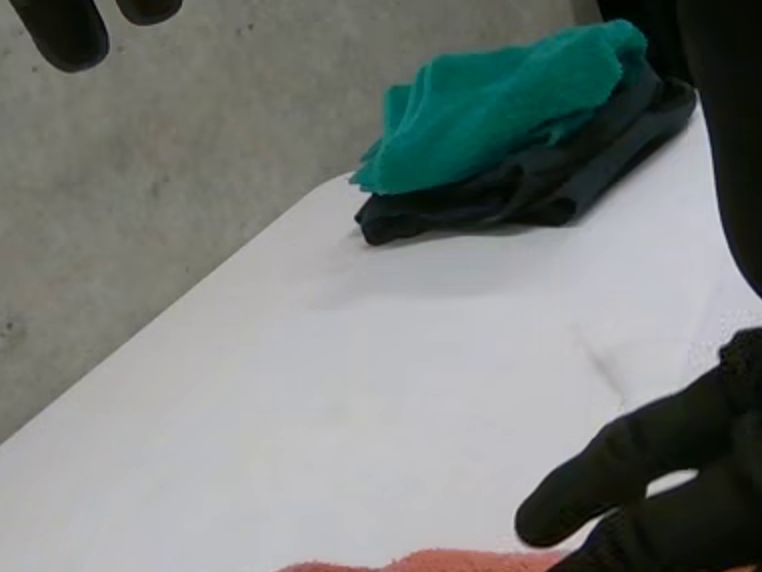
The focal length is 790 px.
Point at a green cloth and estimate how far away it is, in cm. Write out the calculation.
Location: (473, 109)
Edges: (376, 142), (643, 53)
Apparent size = sqrt((643 - 376)^2 + (142 - 53)^2) = 281 px
True size ≈ 22.8 cm
Depth = focal length * true size / apparent size = 790 * 22.8 / 281 = 64.1 cm
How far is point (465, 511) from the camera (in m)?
0.341
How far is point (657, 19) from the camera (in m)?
1.841
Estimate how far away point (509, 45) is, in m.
1.440
